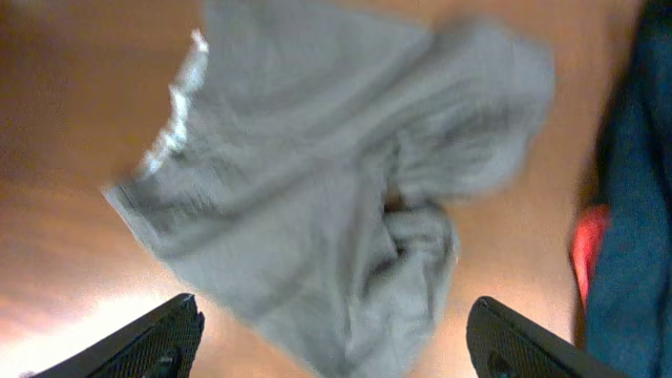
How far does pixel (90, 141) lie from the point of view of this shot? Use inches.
23 inches
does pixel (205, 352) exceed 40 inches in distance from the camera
No
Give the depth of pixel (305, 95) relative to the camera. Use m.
0.51 metres
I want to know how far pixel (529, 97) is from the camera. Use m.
0.44 metres
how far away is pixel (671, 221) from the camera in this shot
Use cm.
35 centimetres
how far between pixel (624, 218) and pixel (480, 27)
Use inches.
12 inches
